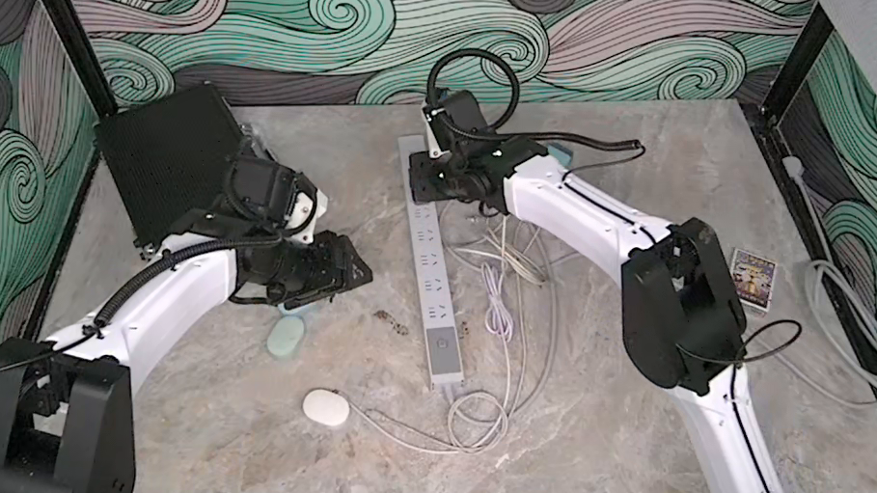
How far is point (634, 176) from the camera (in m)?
1.14
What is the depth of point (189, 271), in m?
0.58
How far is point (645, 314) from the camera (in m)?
0.59
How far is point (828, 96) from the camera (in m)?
1.12
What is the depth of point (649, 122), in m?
1.22
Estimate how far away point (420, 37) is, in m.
1.16
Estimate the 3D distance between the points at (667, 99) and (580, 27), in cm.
23.8
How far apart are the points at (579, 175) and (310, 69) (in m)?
0.66
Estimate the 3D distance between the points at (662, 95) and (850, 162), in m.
0.32
